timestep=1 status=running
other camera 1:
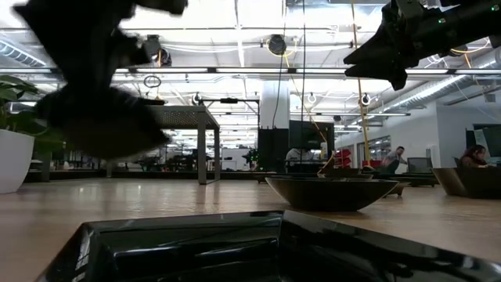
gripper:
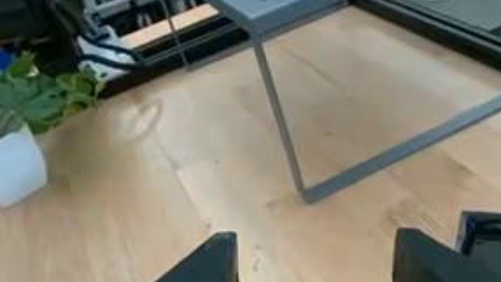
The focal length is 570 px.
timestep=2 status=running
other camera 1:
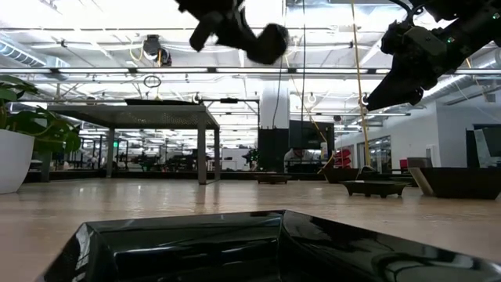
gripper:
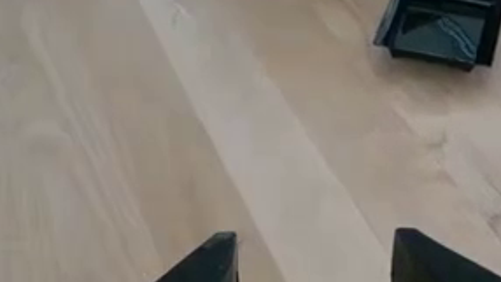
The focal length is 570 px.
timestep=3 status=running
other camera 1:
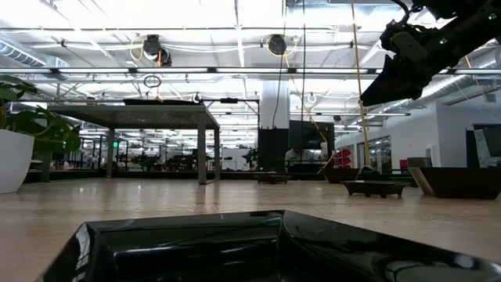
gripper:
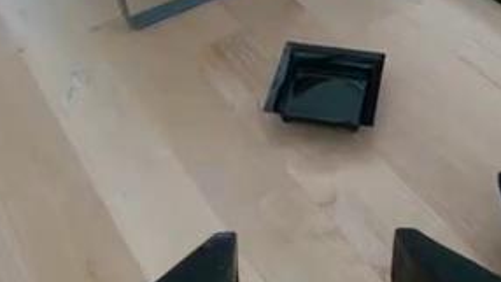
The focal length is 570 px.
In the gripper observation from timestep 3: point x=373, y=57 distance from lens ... 348 millimetres
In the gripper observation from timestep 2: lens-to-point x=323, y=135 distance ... 294 millimetres
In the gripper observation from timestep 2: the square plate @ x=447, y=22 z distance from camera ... 318 millimetres
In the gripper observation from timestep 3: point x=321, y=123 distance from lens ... 326 millimetres
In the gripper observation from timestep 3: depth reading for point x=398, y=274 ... 100 millimetres
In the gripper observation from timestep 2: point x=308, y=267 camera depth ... 251 millimetres
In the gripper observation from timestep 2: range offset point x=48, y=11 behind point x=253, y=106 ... 75 millimetres
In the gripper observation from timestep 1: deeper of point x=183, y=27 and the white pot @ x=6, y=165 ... Point x=183, y=27
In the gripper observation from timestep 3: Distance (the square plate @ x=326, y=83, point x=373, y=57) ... 34 millimetres
